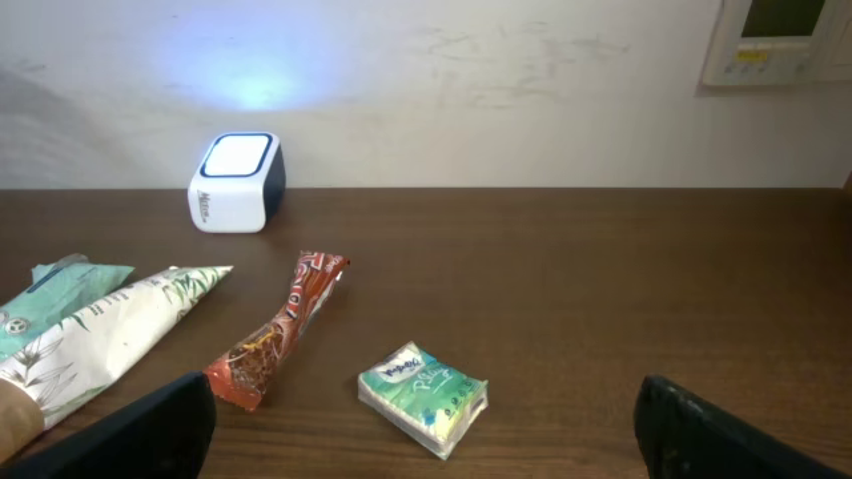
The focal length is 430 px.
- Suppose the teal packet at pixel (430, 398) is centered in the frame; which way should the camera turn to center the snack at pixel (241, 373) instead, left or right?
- Left.
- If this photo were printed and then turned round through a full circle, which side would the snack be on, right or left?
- Left.
